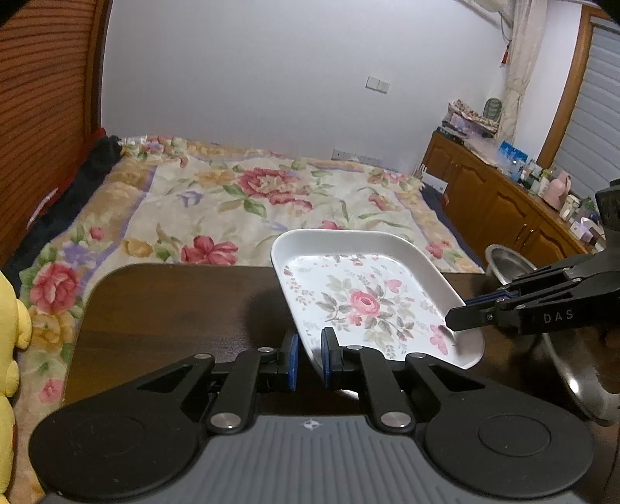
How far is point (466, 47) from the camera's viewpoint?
4.748ft

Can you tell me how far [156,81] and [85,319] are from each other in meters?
1.838

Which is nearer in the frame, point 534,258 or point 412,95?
point 534,258

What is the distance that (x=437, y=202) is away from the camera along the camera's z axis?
1.263m

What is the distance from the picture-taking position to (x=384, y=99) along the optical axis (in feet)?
5.642

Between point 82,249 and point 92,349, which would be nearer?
point 92,349

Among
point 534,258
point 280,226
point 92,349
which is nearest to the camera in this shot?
point 92,349

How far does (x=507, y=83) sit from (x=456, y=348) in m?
2.296

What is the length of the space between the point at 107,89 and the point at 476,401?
2149 millimetres

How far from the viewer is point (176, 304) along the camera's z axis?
0.679ft

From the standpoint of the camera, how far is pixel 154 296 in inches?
8.13

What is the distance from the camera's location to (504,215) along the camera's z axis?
4.463 feet

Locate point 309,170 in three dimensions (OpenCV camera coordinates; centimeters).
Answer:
(-2.0, -41.4, 115.1)

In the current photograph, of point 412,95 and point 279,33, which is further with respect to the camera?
point 412,95

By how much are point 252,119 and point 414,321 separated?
1830 mm

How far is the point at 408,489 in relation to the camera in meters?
0.041

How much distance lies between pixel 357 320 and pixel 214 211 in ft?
2.225

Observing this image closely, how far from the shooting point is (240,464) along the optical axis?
0.047 meters

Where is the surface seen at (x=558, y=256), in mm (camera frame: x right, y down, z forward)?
(1177, -65, 1020)

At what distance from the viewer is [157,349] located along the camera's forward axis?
0.175m

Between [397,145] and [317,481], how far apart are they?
2.260m

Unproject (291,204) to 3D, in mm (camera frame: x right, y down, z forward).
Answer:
(-71, -205, 895)

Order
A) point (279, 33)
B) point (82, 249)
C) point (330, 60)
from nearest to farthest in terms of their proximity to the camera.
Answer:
point (82, 249) < point (279, 33) < point (330, 60)
